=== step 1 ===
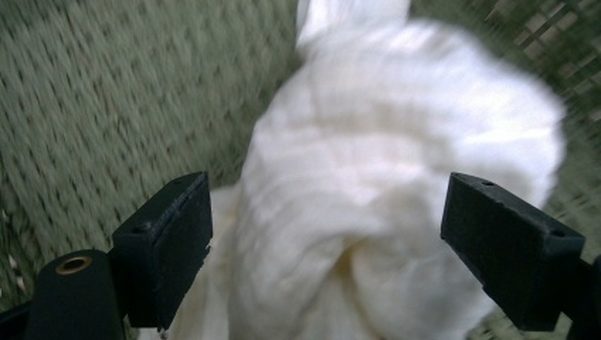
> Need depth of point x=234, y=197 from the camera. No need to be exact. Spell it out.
fifteen centimetres
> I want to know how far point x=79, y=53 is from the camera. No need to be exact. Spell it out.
seventeen centimetres
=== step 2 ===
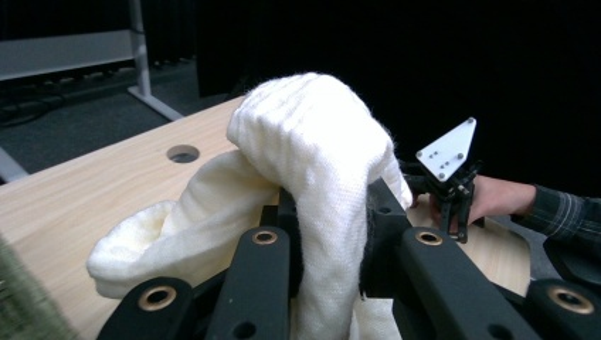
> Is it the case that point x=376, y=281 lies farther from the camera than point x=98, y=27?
no
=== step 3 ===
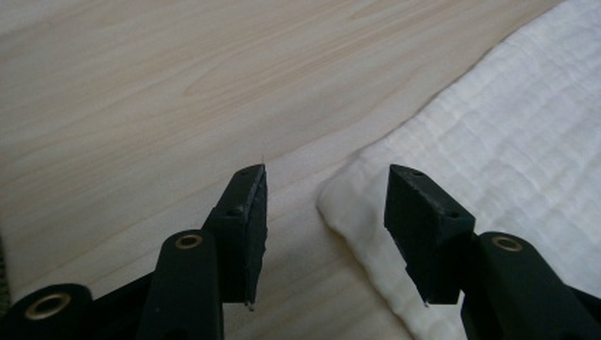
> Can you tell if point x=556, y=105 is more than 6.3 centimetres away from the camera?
yes
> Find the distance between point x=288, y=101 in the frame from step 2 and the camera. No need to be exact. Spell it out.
ten centimetres
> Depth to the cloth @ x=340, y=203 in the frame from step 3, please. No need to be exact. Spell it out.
thirteen centimetres
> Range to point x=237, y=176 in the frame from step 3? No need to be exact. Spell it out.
nine centimetres
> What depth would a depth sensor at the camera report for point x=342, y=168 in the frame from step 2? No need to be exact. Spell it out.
eight centimetres
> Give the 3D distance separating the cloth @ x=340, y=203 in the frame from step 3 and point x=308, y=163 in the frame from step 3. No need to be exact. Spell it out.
two centimetres
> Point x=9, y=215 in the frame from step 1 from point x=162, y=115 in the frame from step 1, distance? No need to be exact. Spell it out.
nine centimetres
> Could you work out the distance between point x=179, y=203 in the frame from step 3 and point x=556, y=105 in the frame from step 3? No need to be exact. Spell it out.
eighteen centimetres
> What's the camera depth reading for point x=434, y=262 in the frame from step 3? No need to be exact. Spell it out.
seven centimetres
